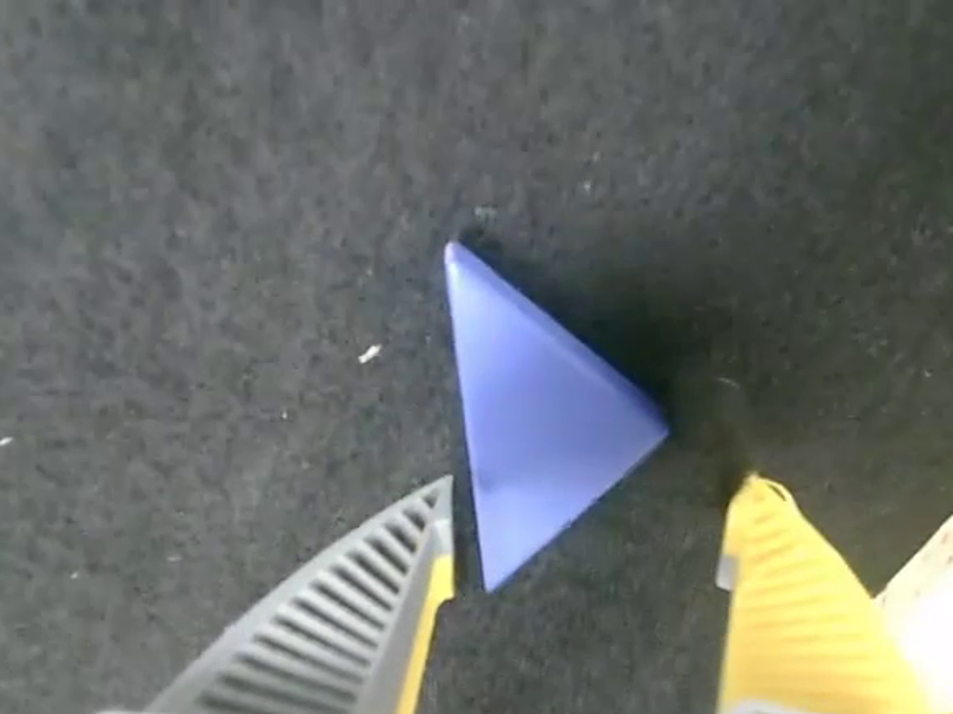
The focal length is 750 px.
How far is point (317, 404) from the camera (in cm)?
12.6
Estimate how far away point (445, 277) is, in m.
0.115
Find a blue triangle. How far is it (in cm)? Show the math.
Location: (543, 421)
Opposite edges: (463, 418), (648, 395)
Span in pixels = sqrt((648 - 463)^2 + (418 - 395)^2) = 186 px
Actual span: about 3.2 cm
Distance = focal length * actual span / span in pixels = 750 * 3.2 / 186 = 12.9 cm
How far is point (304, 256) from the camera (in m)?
0.113
